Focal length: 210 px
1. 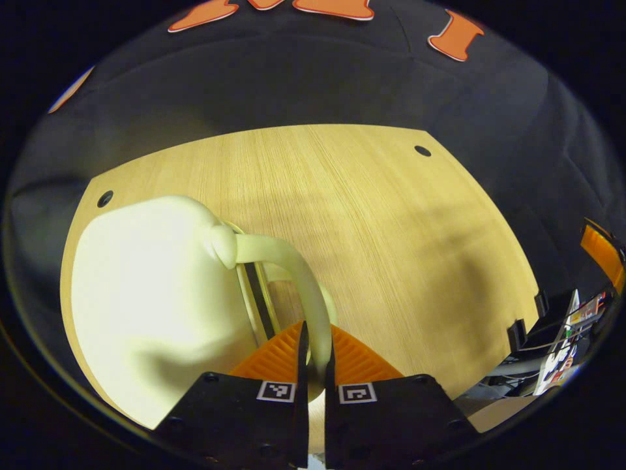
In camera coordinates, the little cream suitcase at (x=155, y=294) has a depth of 12.2 cm.
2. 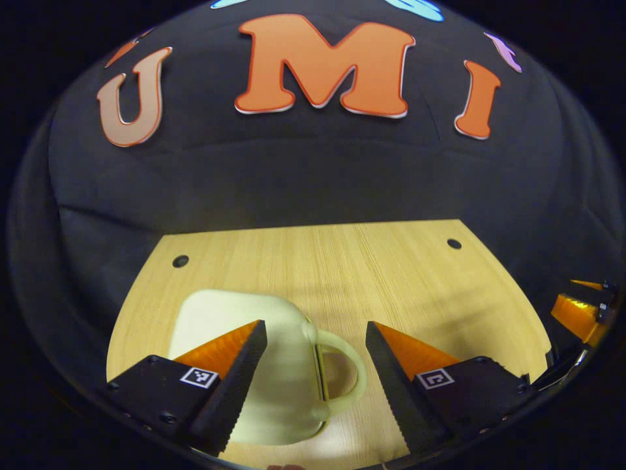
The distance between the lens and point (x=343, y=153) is 41.9 cm.
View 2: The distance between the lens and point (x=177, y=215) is 49.6 cm.
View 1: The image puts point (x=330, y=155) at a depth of 49.7 cm.
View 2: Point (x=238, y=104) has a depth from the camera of 31.8 cm.
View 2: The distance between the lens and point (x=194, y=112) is 31.4 cm.
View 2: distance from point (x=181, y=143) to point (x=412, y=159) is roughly 53.7 cm
